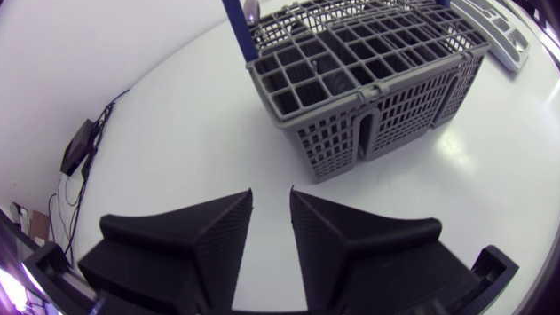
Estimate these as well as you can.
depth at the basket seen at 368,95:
9.9 cm
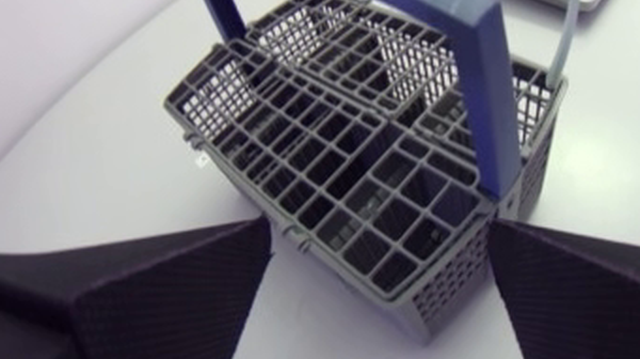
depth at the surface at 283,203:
20.8 cm
